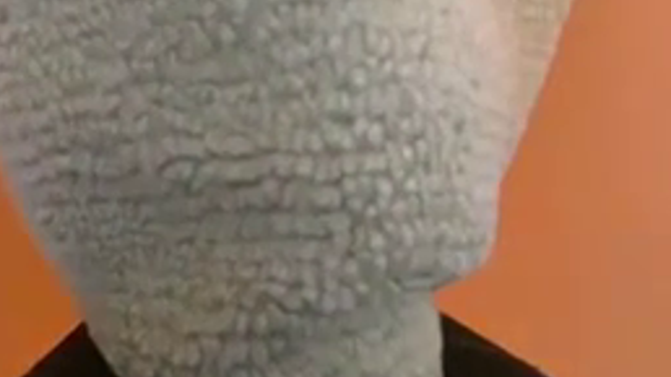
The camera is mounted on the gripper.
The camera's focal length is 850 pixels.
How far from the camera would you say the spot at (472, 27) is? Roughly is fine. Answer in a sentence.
I'd say 7 centimetres.
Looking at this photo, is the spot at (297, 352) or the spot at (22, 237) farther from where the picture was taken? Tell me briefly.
The spot at (22, 237).
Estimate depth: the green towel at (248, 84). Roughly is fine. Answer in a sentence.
I'd say 7 centimetres.
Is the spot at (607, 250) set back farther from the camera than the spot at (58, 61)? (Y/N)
Y.
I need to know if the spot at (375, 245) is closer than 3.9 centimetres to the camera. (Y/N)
N.
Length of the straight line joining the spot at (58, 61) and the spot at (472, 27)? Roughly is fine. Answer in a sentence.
The distance is about 3 centimetres.
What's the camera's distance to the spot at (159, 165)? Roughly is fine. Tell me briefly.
Around 7 centimetres.
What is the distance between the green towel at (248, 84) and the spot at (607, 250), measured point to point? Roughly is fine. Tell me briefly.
Around 12 centimetres.
